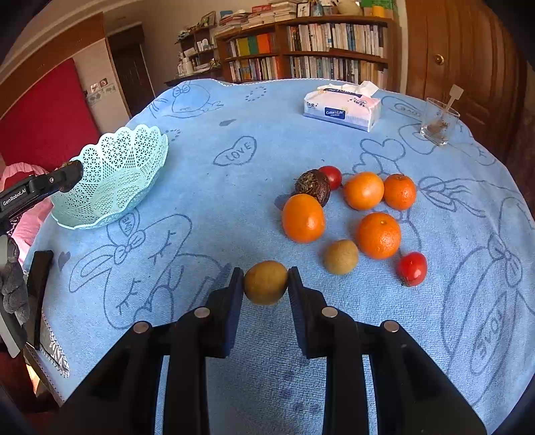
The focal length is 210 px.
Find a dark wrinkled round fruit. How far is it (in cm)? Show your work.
Pixel: (313, 183)
Edges: (298, 177), (329, 193)
Size in the image = √((329 - 298)² + (193 - 177)²) = 35 px
True size ≈ 3.3 cm
Depth = focal length · true size / size in the image = 210 · 3.3 / 35 = 19.8 cm
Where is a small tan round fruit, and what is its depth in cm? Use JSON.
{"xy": [266, 278], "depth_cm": 11.0}
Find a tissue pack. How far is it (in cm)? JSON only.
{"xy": [351, 109], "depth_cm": 27.6}
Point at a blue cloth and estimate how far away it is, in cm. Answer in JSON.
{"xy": [240, 144], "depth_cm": 30.1}
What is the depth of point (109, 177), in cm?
27.6
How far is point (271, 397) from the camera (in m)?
0.095
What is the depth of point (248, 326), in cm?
13.4
